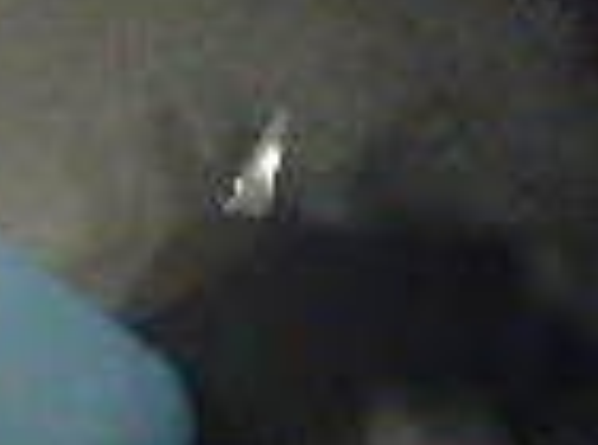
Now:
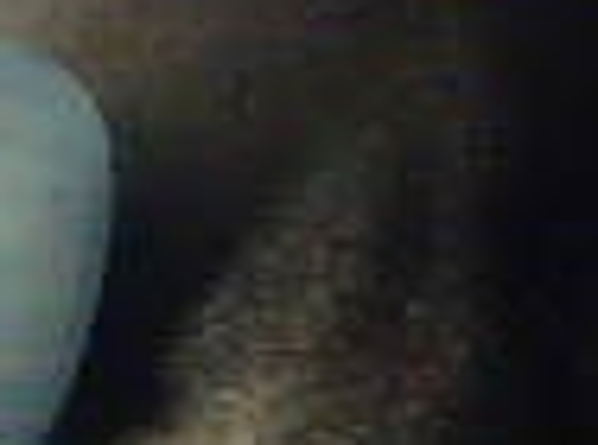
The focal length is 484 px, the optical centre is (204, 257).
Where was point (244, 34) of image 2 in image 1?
[217, 351]
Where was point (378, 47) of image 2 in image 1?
[261, 372]
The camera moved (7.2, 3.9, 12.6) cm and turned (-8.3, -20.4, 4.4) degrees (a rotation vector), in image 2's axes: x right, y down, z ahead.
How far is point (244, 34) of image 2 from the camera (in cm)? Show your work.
In image 1: (217, 351)
Lens distortion: too large to triangulate
Estimated depth ≈ 6.4 cm
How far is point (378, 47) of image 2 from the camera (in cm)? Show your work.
In image 1: (261, 372)
Lens distortion: too large to triangulate
Estimated depth ≈ 5.1 cm
